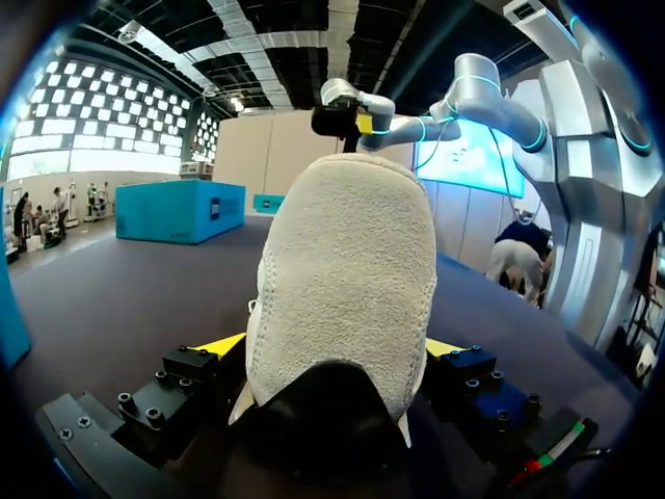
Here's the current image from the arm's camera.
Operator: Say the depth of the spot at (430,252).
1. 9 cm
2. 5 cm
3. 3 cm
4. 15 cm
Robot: 2. 5 cm
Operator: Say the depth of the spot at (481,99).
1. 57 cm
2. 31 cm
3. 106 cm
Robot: 2. 31 cm
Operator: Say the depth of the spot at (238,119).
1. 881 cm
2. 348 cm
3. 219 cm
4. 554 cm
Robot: 3. 219 cm
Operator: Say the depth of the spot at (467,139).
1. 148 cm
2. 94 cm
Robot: 1. 148 cm
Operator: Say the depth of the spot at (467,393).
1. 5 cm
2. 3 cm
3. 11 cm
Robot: 1. 5 cm
